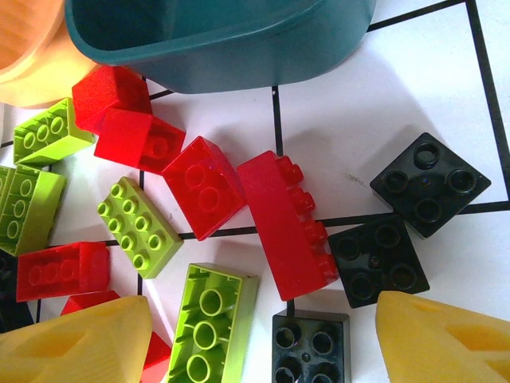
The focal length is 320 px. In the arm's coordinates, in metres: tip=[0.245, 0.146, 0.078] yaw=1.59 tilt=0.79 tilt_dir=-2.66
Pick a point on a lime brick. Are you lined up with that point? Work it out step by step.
Lime brick: pixel (147, 238)
Where the gripper would land if lowered straight down: (300, 299)
Gap right in the picture: about -0.099 m
Gap up in the picture: about 0.031 m
Picture right, in the arm's axes = (cos(yaw), sin(yaw)) = (cos(1.59), sin(1.59)) = (-0.019, 1.000)
Picture up, in the arm's axes = (-sin(yaw), cos(yaw)) = (-1.000, -0.019)
Move = gap right * picture right + gap up * picture up = -0.099 * (-0.019, 1.000) + 0.031 * (-1.000, -0.019) = (-0.029, -0.100) m
New position = tip + move = (0.245, 0.146) + (-0.029, -0.100) = (0.216, 0.046) m
Length of the move = sqrt((-0.029)^2 + (-0.100)^2) = 0.104 m
Lined up (within 0.02 m)? 0.104 >= 0.02, so no
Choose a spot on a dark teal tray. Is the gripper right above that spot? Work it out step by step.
Dark teal tray: pixel (192, 45)
Where the gripper would land if lowered straight down: (300, 299)
Gap right in the picture: about -0.027 m
Gap up in the picture: about 0.100 m
Picture right, in the arm's axes = (cos(yaw), sin(yaw)) = (cos(1.59), sin(1.59)) = (-0.019, 1.000)
Picture up, in the arm's axes = (-sin(yaw), cos(yaw)) = (-1.000, -0.019)
Move = gap right * picture right + gap up * picture up = -0.027 * (-0.019, 1.000) + 0.100 * (-1.000, -0.019) = (-0.099, -0.029) m
New position = tip + move = (0.245, 0.146) + (-0.099, -0.029) = (0.146, 0.117) m
Length of the move = sqrt((-0.099)^2 + (-0.029)^2) = 0.103 m
Lined up (within 0.02 m)? 0.103 >= 0.02, so no
